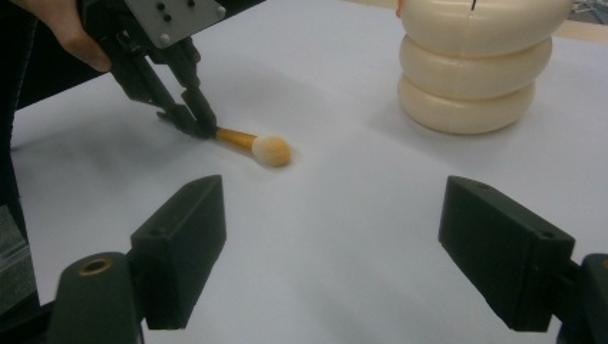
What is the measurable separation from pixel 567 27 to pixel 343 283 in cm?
42.3

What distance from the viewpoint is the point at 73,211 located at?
10.19 inches

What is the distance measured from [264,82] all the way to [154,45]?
13.7cm

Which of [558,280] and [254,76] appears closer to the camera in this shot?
[558,280]

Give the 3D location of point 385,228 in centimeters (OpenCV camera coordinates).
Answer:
(5.3, 3.6, 20.0)

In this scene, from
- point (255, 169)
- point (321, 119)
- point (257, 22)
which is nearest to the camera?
point (255, 169)

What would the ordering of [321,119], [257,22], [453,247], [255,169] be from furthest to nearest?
1. [257,22]
2. [321,119]
3. [255,169]
4. [453,247]

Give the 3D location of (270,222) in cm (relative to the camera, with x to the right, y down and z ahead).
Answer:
(-2.3, 3.5, 21.8)

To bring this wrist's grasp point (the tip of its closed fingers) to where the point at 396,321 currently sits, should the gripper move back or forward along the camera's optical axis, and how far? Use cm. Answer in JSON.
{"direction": "forward", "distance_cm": 4.8}

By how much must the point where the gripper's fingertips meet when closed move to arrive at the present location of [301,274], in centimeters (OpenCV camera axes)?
(-1.0, 5.3, 7.5)

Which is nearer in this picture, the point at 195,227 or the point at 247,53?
the point at 195,227

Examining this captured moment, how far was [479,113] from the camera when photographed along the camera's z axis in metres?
0.222

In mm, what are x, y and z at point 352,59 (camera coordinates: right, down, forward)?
(58, -133, 364)

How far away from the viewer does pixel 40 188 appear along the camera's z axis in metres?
0.287

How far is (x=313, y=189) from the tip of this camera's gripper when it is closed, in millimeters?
120

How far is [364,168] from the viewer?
0.239 m

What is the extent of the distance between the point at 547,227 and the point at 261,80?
33.3 centimetres

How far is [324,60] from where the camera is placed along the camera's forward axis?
14.63 inches

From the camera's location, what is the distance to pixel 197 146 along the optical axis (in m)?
0.293

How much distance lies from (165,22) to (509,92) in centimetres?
25.2

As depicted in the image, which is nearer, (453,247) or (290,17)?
(453,247)

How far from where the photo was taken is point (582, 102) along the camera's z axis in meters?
0.250

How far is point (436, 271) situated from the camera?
0.573 feet

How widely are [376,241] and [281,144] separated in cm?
10.7

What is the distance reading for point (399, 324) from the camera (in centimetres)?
15.9

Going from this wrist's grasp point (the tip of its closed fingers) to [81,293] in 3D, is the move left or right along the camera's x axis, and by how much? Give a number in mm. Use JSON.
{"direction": "left", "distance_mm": 48}
